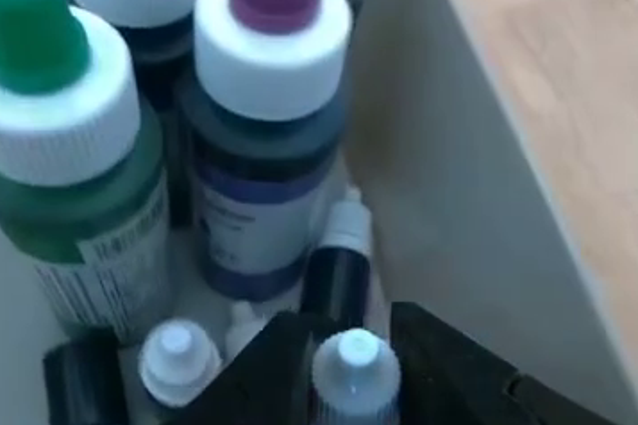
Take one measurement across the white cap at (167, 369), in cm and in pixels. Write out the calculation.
True size: about 1.8 cm
Opposite edges: (147, 390), (204, 333)
Apparent size = sqrt((204 - 147)^2 + (390 - 333)^2) = 81 px
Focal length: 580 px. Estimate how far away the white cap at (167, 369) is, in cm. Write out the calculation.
Depth = focal length * true size / apparent size = 580 * 1.8 / 81 = 12.9 cm
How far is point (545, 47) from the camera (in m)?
0.25
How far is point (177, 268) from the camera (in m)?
0.17
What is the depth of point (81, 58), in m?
0.08
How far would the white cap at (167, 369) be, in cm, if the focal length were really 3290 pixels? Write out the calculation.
Depth = focal length * true size / apparent size = 3290 * 1.8 / 81 = 73.1 cm
